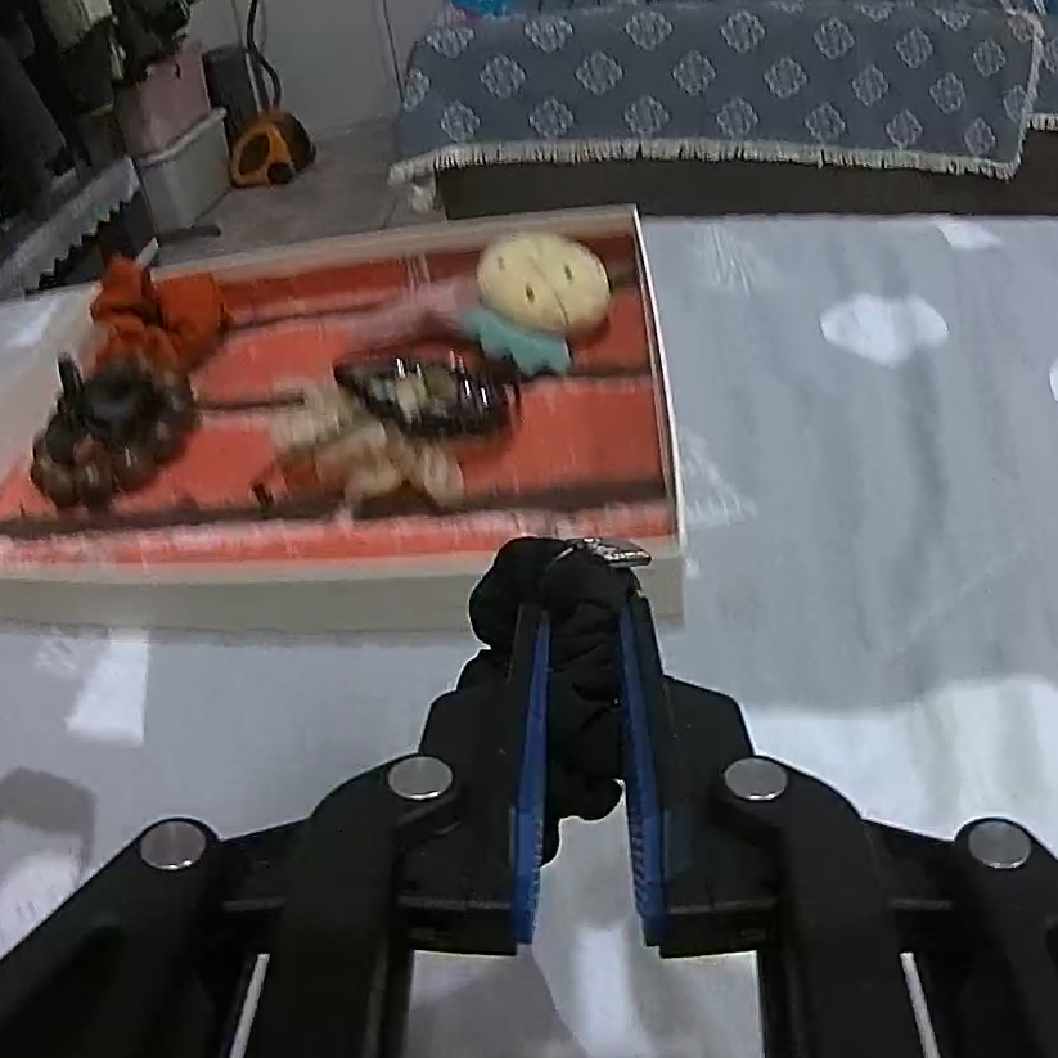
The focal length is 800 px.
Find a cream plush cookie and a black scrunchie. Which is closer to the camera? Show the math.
Cream plush cookie: at (541, 283), depth: about 34.8 cm
Black scrunchie: at (576, 590), depth: about 12.4 cm
Compare the depths: 12.4 < 34.8
Answer: black scrunchie
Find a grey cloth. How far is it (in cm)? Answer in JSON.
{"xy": [912, 532], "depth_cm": 25.3}
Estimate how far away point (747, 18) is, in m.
1.339
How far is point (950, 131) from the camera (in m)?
1.452
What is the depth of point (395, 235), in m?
0.425
